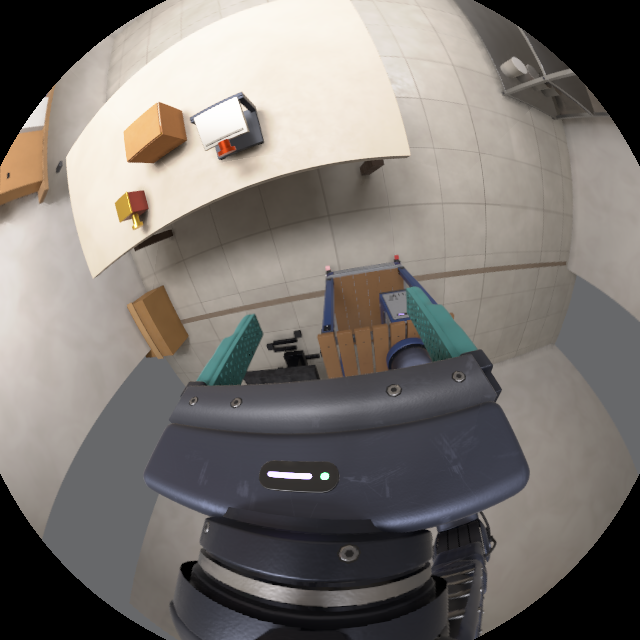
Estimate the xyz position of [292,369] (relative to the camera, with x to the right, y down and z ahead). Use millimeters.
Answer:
(-189, 341, 1436)

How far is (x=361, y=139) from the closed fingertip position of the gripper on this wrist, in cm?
63.9

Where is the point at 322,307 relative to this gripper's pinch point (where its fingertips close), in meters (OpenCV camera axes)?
(0.013, -0.094, 1.550)

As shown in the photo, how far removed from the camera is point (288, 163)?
0.528 m

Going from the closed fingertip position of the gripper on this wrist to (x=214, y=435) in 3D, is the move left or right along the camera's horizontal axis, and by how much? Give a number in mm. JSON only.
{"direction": "left", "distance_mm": 39}

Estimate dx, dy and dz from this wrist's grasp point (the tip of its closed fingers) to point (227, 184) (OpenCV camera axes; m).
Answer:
(-0.312, -0.442, 0.409)

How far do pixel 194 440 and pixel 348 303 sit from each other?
4.818 ft

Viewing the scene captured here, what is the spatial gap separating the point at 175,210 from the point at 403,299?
1.069 meters

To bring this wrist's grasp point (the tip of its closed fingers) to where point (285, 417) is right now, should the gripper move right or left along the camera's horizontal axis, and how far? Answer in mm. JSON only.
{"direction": "left", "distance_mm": 17}

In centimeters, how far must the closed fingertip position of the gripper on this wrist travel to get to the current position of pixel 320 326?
164.6

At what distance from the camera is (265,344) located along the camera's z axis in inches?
76.15

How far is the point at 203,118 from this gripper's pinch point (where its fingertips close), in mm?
665

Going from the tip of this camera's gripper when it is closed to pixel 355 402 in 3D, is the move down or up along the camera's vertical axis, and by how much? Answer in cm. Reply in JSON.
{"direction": "down", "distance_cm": 2.8}

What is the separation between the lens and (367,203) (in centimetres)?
126.7

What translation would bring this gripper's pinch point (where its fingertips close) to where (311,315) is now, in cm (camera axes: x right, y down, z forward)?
(-7.7, -3.1, 159.4)

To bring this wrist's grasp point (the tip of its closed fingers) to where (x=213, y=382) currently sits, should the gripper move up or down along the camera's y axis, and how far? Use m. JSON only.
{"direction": "down", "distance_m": 0.037}

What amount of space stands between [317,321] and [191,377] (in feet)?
6.045

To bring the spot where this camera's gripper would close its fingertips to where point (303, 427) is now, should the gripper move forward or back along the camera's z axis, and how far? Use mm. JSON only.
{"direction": "back", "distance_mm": 100}

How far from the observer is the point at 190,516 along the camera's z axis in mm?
1135

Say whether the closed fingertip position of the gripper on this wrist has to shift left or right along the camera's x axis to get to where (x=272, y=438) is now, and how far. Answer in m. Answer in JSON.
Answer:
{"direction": "left", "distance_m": 0.020}
